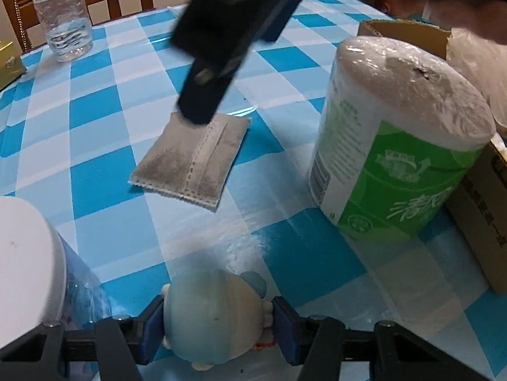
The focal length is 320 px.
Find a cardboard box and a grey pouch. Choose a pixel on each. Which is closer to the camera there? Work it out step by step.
Cardboard box: pixel (490, 206), depth ≈ 15.0 cm
Grey pouch: pixel (187, 164), depth ≈ 21.4 cm
Compare the depths: 15.0 < 21.4
Closer: cardboard box
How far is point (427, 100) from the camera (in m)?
0.118
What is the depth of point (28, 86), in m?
0.333
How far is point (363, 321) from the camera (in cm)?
16.3
